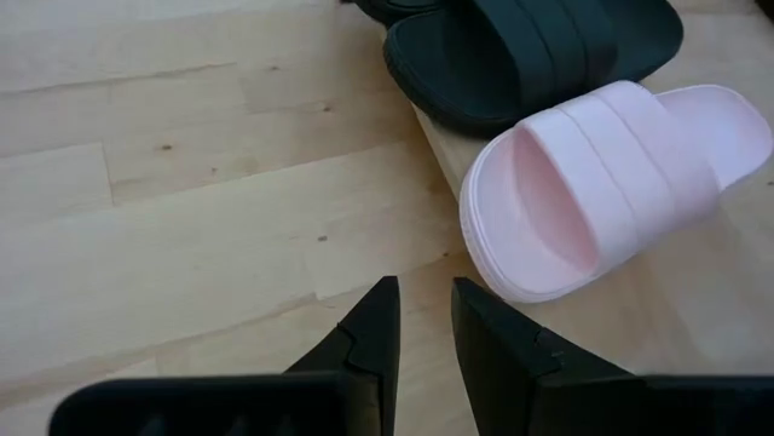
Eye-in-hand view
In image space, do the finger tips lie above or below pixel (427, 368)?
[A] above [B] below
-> A
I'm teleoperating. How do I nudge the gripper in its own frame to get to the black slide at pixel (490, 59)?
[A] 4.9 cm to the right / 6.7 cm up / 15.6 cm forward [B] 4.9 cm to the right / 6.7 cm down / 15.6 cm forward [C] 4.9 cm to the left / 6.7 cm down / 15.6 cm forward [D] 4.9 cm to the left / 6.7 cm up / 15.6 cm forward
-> A
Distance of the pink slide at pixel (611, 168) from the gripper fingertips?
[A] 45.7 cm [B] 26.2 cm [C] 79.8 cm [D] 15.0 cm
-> D
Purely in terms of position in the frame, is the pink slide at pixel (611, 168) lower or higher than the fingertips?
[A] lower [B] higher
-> B
